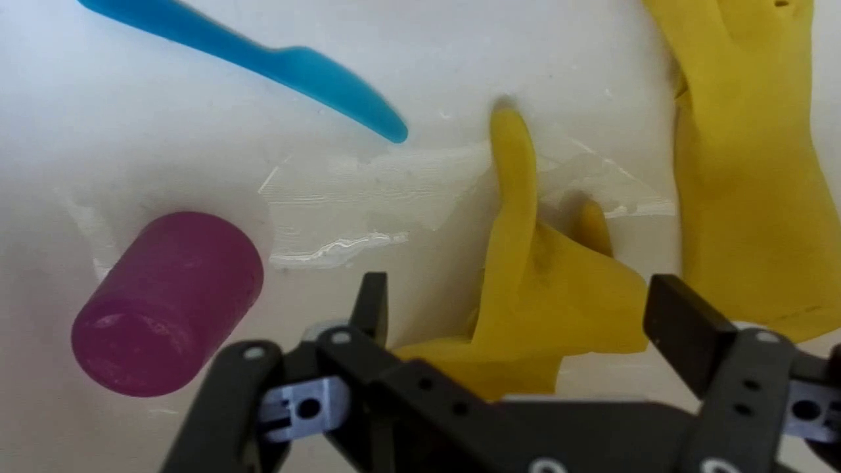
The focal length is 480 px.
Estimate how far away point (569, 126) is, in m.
0.281
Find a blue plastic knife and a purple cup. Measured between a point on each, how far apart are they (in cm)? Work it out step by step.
Blue plastic knife: at (275, 62), depth ~ 24.8 cm
Purple cup: at (170, 296), depth ~ 22.0 cm
Offset in the image plane ~ 12.4 cm
Depth offset = 24.8 - 22.0 = 2.8 cm
Straight-line distance = sqrt(offset in the image plane**2 + depth offset**2) = sqrt(12.4**2 + 2.8**2) = 12.7 cm
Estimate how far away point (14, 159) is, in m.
0.252
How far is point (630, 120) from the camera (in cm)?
28.3
